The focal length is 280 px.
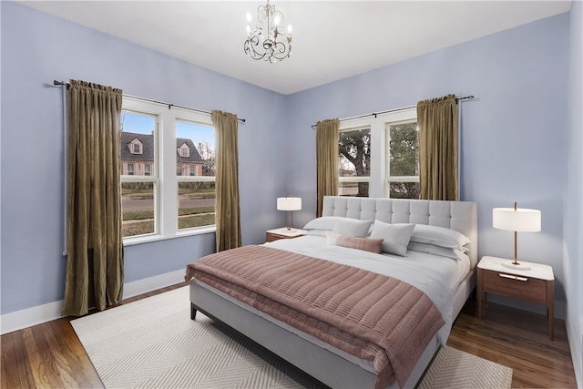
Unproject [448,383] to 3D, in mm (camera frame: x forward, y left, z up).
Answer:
(1872, -1065, -1278)

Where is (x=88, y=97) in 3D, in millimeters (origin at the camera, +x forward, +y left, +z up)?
(2865, 2102, 1002)

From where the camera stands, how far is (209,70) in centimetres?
404

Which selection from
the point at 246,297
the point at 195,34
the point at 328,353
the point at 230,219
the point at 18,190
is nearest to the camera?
the point at 328,353

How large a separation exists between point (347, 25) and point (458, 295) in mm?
2864

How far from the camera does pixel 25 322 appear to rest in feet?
8.59

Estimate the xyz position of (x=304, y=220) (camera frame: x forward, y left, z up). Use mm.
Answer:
(4918, -235, -470)

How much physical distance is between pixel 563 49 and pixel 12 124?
5.25m

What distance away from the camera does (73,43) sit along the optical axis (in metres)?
2.86

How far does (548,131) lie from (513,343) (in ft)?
6.70

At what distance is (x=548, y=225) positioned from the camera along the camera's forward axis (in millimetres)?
2758

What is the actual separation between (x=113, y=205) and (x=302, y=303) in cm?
248

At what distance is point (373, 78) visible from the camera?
4.00 meters

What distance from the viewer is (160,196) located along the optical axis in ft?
11.9

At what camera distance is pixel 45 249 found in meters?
2.74

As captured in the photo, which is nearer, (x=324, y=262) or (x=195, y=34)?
(x=324, y=262)

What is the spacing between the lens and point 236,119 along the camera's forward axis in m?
4.31

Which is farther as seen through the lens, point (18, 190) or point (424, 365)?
point (18, 190)

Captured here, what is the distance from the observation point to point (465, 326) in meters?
2.61

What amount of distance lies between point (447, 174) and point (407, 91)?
1.24 metres

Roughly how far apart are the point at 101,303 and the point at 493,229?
4320mm

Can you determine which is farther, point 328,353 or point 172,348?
point 172,348

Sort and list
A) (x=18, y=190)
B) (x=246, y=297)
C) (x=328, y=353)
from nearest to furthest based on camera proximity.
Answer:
(x=328, y=353) < (x=246, y=297) < (x=18, y=190)
